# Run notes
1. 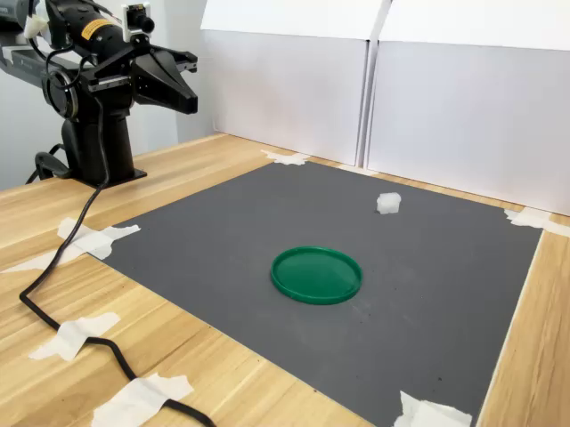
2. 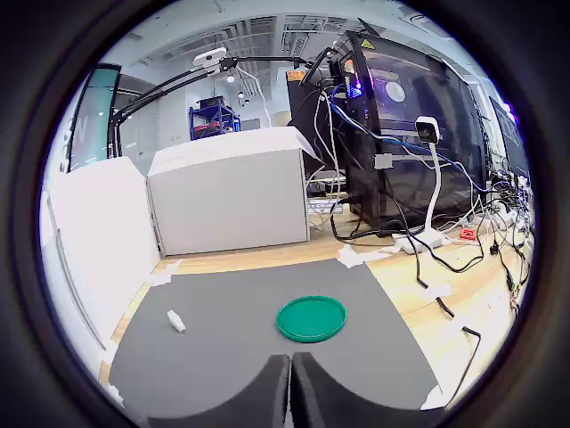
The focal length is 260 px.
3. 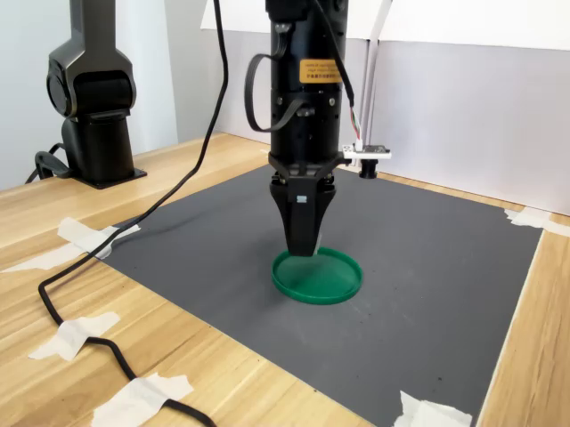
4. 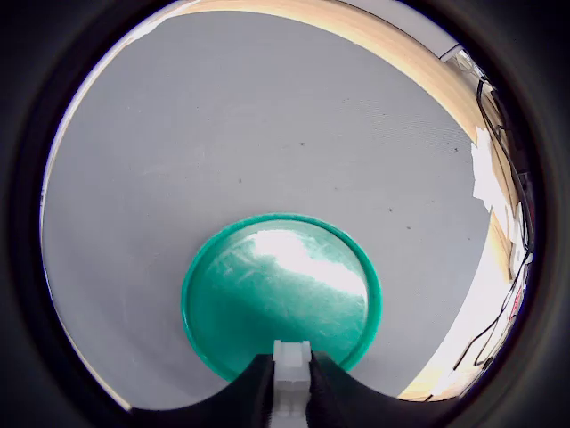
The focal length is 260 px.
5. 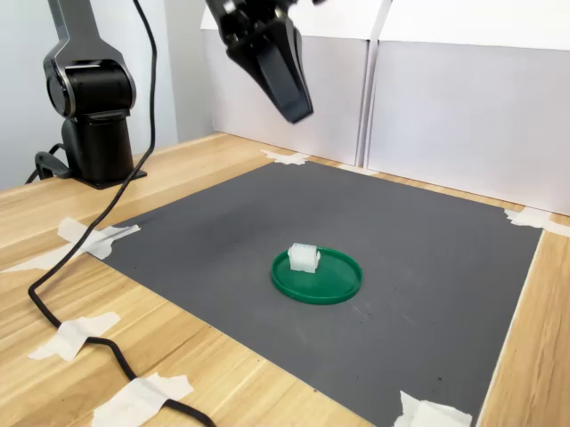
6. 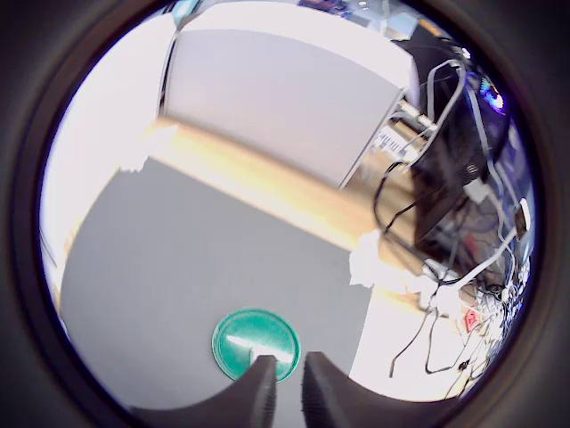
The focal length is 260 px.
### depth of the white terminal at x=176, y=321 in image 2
About 0.272 m

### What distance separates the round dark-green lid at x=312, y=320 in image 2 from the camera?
About 0.285 m

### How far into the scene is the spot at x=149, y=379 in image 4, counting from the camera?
About 0.091 m

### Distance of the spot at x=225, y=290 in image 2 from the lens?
About 0.379 m

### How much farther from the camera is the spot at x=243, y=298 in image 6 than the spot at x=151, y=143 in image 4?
0.144 m

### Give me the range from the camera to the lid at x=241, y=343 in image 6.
About 0.211 m

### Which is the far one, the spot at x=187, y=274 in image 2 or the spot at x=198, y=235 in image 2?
The spot at x=198, y=235 in image 2

